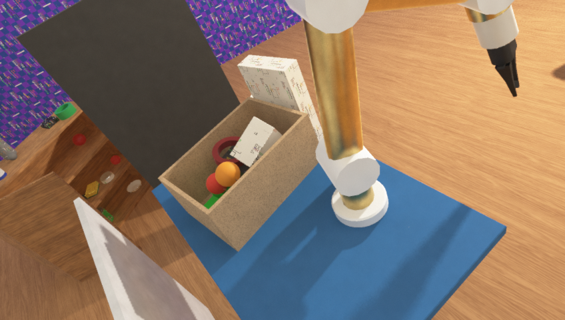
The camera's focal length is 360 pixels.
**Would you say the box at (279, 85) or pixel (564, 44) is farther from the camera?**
Pixel (564, 44).

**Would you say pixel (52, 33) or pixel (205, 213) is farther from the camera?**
Pixel (52, 33).

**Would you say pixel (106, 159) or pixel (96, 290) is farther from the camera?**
Pixel (106, 159).

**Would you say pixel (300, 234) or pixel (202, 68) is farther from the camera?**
Pixel (202, 68).

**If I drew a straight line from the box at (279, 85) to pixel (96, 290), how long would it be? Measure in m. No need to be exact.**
1.8 metres.

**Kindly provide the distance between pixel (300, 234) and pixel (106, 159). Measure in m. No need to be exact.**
2.1 metres.

